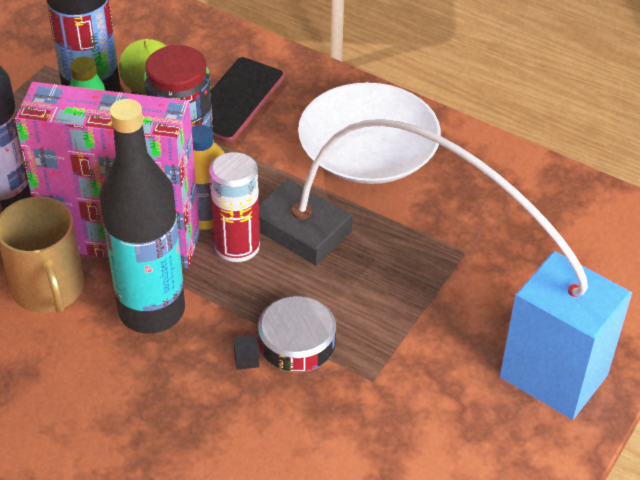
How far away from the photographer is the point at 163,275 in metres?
1.410

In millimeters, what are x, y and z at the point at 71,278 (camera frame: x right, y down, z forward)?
(-277, 43, 1476)

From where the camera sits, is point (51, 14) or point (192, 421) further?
point (51, 14)

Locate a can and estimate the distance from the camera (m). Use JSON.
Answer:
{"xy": [297, 334], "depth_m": 1.429}

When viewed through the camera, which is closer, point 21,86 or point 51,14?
point 51,14

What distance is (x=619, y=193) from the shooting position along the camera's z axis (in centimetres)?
162.7

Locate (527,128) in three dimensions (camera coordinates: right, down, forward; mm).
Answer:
(470, -253, 3002)

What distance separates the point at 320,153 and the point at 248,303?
0.619 feet

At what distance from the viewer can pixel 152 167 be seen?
1327 mm

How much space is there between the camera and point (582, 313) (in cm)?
131.4

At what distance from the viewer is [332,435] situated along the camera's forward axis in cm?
138.6

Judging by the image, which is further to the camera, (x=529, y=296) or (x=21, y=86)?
(x=21, y=86)

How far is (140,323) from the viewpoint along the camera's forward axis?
146.1 centimetres

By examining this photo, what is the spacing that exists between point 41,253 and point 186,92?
0.265 meters

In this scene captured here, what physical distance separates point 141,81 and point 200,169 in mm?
240

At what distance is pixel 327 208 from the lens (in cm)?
156.0

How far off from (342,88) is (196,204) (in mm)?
277

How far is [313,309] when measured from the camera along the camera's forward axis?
1.453 meters
